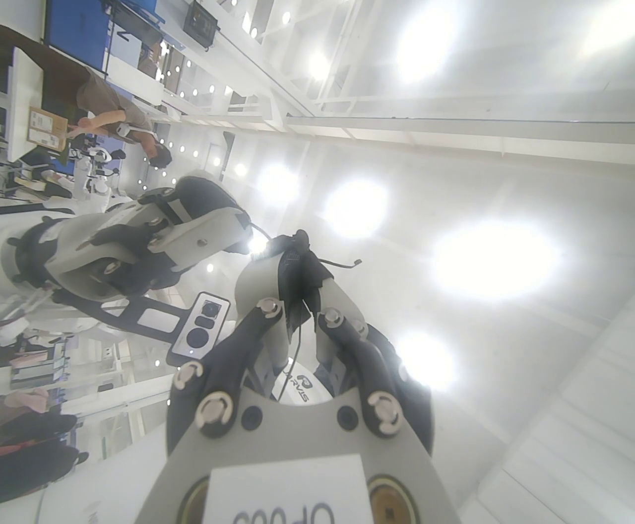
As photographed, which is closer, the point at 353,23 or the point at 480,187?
the point at 480,187

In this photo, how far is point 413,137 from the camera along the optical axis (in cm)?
229.4

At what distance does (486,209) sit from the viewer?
2.130 m

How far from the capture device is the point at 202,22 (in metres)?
2.125

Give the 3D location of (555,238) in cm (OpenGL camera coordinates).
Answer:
(198.7, 16.9, -175.5)

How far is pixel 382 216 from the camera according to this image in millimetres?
2843

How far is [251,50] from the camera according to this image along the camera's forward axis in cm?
251.1

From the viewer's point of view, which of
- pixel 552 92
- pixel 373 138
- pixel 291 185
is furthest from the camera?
pixel 291 185

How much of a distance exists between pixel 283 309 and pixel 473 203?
2783mm

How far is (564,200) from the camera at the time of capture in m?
1.832

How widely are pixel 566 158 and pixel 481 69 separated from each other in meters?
1.530

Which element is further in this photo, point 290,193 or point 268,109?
point 290,193

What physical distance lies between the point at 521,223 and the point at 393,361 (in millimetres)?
2671

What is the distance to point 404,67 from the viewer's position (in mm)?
2826

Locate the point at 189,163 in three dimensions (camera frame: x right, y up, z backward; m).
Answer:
(-3.211, 2.670, -6.143)

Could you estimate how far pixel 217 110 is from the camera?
528.5 centimetres

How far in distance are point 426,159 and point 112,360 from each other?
22.871ft

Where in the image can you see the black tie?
[358,262]
